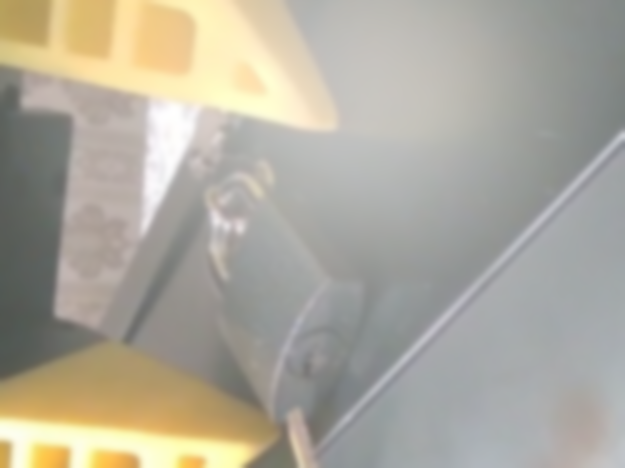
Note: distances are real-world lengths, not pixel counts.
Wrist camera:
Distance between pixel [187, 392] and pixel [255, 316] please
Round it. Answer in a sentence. The actual distance between pixel [187, 392] and pixel [255, 316] is close to 0.03 meters.
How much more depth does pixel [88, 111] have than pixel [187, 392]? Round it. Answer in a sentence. The range offset of pixel [88, 111] beyond pixel [187, 392] is 0.64 meters.
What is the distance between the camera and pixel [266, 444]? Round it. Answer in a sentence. Along the camera's viewing axis, pixel [266, 444] is 0.17 meters out.
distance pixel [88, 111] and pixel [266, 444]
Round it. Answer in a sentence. Measured point to point, pixel [88, 111] and pixel [266, 444] are 0.70 meters apart.
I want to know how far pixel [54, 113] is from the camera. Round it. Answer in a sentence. Pixel [54, 113] sits 0.21 meters from the camera.
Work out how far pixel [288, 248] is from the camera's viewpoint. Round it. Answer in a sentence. The photo places pixel [288, 248] at a depth of 0.15 meters.
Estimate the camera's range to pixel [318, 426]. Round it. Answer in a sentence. The depth of pixel [318, 426] is 0.17 meters.
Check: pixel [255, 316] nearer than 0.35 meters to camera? Yes.
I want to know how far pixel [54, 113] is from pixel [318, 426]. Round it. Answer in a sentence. The 3D distance between pixel [54, 113] and pixel [318, 426] comes to 0.10 meters.
